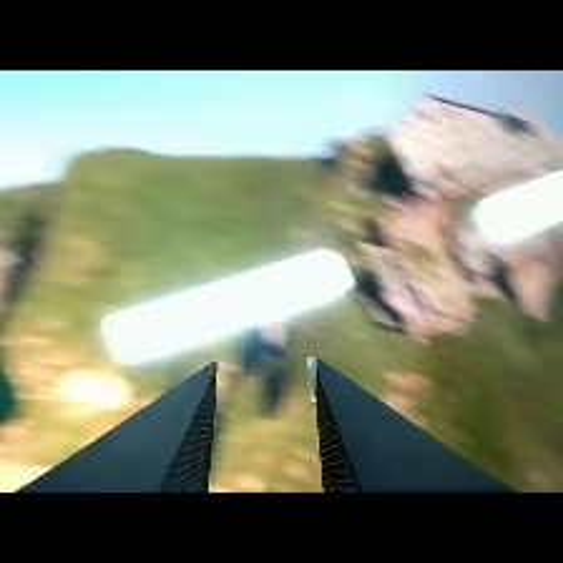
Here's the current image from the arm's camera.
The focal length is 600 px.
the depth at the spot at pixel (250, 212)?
0.491 m.
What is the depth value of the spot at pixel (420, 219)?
0.542 m.
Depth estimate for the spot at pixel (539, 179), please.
0.600 m.
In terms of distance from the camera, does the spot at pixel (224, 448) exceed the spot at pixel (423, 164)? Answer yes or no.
No.
